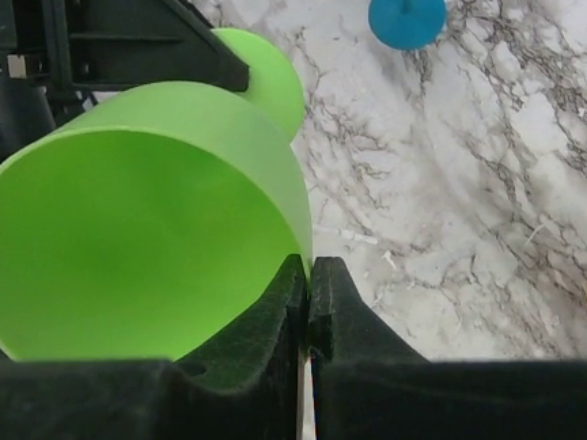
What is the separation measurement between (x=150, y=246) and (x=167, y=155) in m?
0.03

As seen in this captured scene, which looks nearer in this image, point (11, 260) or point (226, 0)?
point (11, 260)

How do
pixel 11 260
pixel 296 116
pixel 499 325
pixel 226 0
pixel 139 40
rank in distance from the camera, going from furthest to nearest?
pixel 226 0
pixel 499 325
pixel 296 116
pixel 139 40
pixel 11 260

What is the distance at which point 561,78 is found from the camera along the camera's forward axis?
1.550 feet

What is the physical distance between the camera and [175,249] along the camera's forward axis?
0.19 m

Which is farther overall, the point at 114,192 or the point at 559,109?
the point at 559,109

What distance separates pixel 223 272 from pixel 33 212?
6.5 cm

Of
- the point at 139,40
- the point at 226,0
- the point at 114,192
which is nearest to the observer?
the point at 114,192

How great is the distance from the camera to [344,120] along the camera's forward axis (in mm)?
510

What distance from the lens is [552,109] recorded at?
472mm

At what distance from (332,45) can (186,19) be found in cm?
29.8

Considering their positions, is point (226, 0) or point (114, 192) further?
point (226, 0)

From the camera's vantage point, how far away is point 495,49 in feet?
1.60

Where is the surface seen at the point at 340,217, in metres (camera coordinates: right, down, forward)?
(0.045, -0.002, 0.504)

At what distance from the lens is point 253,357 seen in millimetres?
80

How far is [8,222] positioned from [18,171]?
0.044 feet

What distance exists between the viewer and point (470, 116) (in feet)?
1.60

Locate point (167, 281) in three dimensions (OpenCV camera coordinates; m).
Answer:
(-0.043, 0.021, 0.190)

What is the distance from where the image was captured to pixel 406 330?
0.48 metres

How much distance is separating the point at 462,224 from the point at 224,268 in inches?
13.35

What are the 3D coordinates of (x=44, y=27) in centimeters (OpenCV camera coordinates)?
(-11.0, -8.5, 24.2)

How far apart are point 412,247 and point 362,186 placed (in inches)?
2.91

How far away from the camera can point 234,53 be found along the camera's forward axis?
25.8 cm
